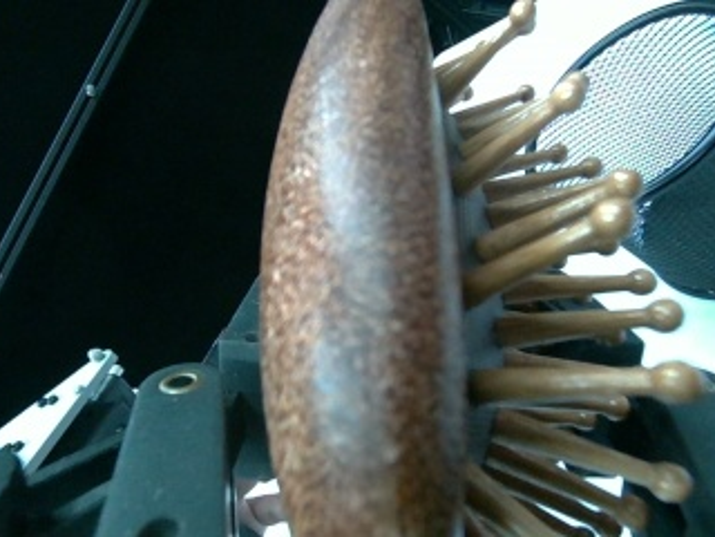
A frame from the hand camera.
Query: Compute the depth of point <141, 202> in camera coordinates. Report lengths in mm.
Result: 1137 mm
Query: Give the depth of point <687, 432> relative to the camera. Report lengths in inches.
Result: 2.5 in
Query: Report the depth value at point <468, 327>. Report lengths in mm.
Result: 66 mm
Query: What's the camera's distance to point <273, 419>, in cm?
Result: 5.8 cm
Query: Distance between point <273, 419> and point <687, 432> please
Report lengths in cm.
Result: 5.5 cm
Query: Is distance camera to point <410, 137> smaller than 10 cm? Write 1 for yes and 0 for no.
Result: 1
